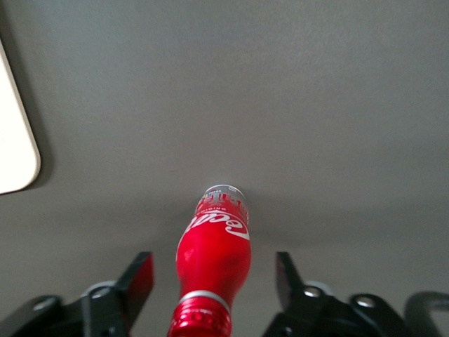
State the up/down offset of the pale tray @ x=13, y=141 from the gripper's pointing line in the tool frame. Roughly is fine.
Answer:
7cm up
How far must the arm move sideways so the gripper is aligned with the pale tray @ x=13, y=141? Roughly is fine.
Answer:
21cm left
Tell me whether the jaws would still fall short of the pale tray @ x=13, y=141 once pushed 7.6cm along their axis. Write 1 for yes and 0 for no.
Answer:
1
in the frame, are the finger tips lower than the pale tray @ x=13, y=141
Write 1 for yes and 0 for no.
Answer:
1
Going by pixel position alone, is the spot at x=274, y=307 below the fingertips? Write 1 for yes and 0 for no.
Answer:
1
